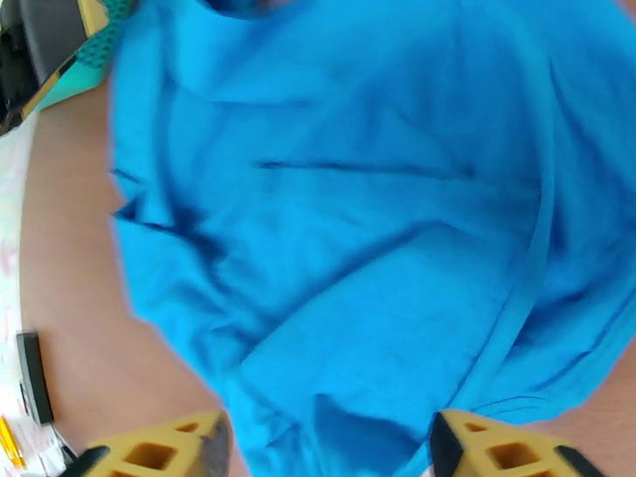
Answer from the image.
Which direction and how far sideways to align the fingertips with the blue cloth @ (x=367, y=208)?
Right: 1.2 centimeters.
State the up/down offset of the blue cloth @ (x=367, y=208) from the gripper's pointing line in the end effector's frame.
Up: 1.0 centimeters.
In gripper-forward terms, how far away is the blue cloth @ (x=367, y=208) from the tips?
Approx. 12.1 centimeters.
